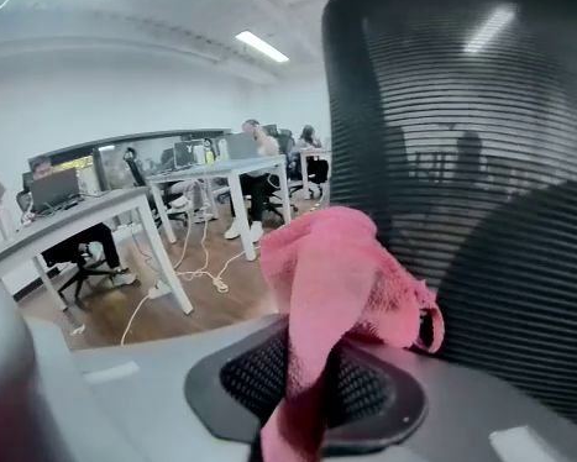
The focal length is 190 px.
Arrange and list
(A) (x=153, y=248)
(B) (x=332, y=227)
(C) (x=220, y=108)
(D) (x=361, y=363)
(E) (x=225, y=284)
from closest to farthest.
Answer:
(D) (x=361, y=363)
(B) (x=332, y=227)
(A) (x=153, y=248)
(E) (x=225, y=284)
(C) (x=220, y=108)

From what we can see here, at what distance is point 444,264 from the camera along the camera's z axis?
71 millimetres

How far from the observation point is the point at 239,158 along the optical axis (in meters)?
1.504

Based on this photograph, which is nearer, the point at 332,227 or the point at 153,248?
the point at 332,227

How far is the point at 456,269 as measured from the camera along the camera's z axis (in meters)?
0.066

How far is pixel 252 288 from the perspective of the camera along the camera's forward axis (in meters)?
1.173

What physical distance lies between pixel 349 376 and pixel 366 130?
0.129m

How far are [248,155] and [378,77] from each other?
156.8 cm

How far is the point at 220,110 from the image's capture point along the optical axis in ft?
10.760

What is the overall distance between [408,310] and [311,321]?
48 mm

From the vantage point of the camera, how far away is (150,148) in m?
2.493

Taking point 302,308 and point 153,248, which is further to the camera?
point 153,248

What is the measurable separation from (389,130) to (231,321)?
1076 mm

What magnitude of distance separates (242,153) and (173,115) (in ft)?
7.475

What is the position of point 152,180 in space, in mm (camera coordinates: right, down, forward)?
(-1290, -456, 1558)

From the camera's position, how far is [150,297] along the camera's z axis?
1.150 m

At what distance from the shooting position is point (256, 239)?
67.56 inches

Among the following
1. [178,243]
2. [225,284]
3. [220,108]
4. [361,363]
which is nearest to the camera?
[361,363]

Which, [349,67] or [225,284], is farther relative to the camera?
[225,284]

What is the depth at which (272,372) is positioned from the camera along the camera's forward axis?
76 millimetres

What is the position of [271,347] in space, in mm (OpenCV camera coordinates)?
(-8, 51, 75)

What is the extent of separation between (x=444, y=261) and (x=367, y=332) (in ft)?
0.166

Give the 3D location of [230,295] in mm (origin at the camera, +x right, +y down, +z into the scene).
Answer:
(-367, 404, 1131)
